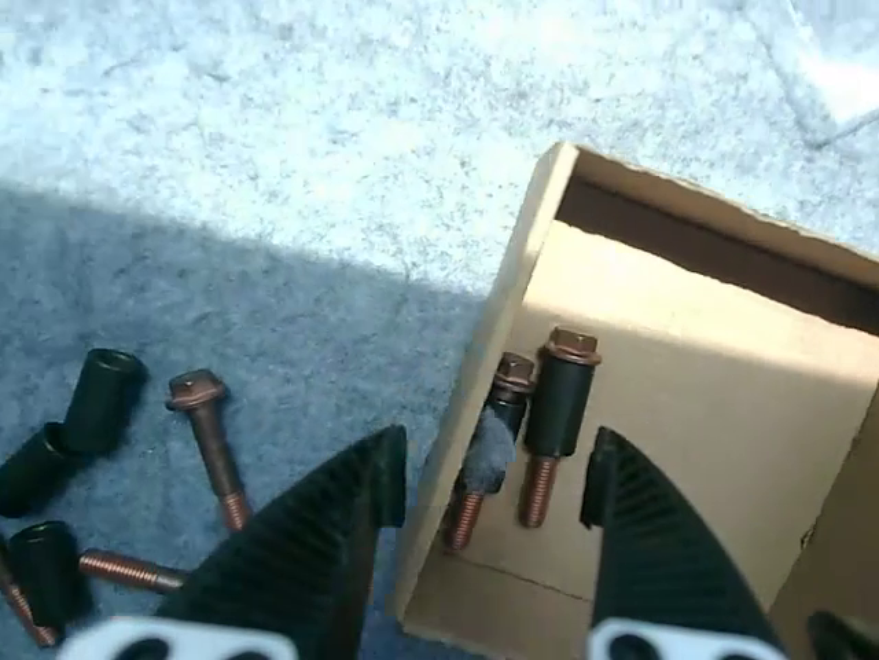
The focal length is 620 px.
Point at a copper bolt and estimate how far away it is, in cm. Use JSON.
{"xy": [197, 391], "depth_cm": 21.0}
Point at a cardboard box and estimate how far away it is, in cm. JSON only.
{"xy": [734, 322], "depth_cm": 22.4}
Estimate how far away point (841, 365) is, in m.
0.228
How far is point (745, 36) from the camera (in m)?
0.211
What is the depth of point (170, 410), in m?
0.212
